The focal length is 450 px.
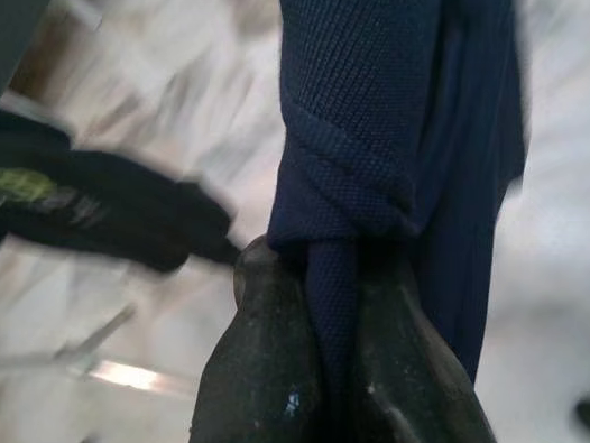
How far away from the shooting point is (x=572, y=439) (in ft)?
2.187

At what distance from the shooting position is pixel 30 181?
476 millimetres

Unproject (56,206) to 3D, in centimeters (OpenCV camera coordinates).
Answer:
(-27.8, -1.7, 51.5)

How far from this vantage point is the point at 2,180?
0.461 meters

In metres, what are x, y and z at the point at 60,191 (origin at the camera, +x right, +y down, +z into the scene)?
(-0.266, -0.034, 0.501)

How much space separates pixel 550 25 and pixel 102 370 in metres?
1.043

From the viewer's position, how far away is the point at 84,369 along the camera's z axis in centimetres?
74.6

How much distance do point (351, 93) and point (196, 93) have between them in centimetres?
122.9

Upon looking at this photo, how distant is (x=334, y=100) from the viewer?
2.62 inches

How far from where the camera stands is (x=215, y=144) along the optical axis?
1139 millimetres

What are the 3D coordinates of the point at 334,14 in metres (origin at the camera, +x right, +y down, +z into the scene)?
(0.006, -0.030, 0.066)

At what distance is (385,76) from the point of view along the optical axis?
6.9 centimetres

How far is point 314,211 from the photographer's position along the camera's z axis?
6.6cm

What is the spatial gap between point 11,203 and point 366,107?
53.3 centimetres

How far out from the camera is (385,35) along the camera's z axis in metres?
0.068

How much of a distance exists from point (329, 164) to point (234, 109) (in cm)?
112.2

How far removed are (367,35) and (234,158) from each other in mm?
1052
